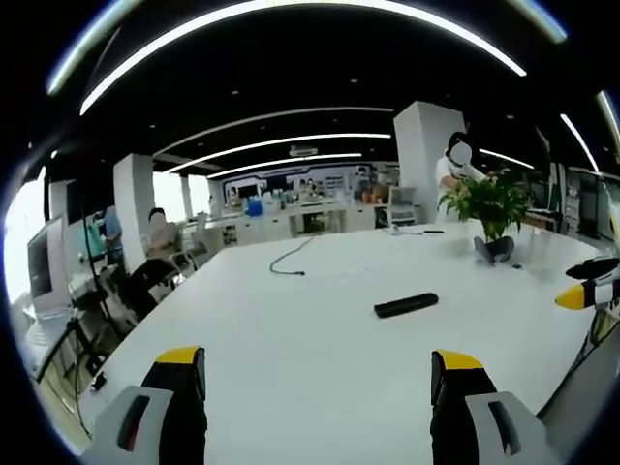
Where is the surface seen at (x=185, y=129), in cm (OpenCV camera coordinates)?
(-214.5, -190.8, 232.0)

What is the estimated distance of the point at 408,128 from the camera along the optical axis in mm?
2694

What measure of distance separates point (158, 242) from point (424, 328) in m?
2.187

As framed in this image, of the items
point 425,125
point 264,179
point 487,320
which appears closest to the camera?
point 487,320

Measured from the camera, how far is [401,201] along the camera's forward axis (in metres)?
2.790

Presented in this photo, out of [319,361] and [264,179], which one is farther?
[264,179]

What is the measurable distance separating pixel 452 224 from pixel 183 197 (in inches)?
190.47

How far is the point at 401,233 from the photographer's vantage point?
3.256ft

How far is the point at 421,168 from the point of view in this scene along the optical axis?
264.0 cm

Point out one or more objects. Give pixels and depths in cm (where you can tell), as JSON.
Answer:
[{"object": "plant", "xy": [491, 203], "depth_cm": 52.5}, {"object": "big white table", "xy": [292, 339], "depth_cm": 35.2}, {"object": "black remote control", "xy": [406, 305], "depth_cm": 39.2}, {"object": "dark cable", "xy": [272, 265]}]

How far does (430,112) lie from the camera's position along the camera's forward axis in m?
2.264

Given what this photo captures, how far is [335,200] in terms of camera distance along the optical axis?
3.261 m

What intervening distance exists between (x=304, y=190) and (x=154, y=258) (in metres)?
3.015

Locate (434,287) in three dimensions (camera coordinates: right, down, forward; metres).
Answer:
(0.290, 0.096, 0.458)

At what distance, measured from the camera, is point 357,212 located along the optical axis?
2.703 m

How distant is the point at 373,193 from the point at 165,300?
2805 millimetres

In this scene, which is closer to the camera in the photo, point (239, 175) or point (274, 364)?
point (274, 364)

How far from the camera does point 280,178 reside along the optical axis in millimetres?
4331
